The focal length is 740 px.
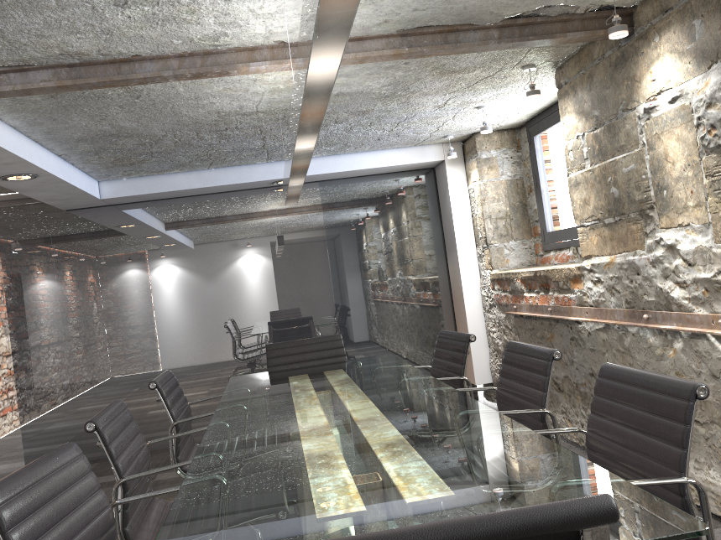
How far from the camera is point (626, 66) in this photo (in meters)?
3.26

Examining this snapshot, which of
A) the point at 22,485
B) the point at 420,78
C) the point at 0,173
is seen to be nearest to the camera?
the point at 22,485

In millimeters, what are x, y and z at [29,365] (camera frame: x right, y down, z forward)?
(-2624, 755, 5928)

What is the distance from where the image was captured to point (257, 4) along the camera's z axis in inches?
101

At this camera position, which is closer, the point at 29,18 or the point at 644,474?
the point at 644,474

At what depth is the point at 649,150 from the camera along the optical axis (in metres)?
3.17

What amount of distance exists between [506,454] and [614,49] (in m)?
2.29

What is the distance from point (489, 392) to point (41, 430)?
3.59 metres

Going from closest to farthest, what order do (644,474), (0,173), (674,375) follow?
1. (644,474)
2. (674,375)
3. (0,173)

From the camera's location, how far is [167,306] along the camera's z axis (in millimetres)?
6066

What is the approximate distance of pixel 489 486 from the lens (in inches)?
59.6

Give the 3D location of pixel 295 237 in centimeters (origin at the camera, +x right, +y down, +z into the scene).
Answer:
(-54, -27, 620)

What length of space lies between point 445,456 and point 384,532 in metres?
0.87

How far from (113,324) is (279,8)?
4025mm

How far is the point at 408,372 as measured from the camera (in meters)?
3.37

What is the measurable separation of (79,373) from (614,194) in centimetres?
440

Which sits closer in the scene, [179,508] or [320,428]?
[179,508]

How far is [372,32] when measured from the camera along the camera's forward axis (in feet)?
9.89

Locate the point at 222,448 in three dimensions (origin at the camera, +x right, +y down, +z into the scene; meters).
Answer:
(-0.42, 0.54, 2.25)

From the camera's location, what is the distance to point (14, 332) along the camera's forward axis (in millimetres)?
5920

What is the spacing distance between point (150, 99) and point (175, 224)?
2606 millimetres

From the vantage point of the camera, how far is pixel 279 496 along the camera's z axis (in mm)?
1644
